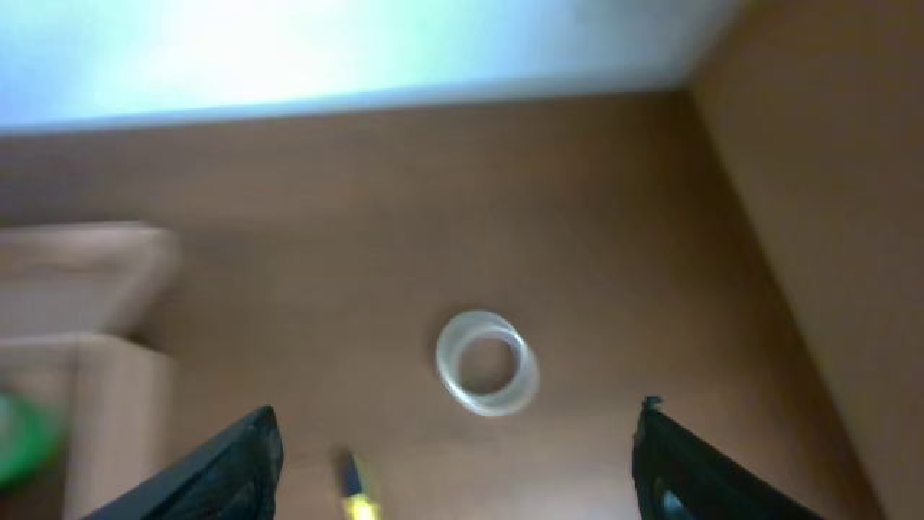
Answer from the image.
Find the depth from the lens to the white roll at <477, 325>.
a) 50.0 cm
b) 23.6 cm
a
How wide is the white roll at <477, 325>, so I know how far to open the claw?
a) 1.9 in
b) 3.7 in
b
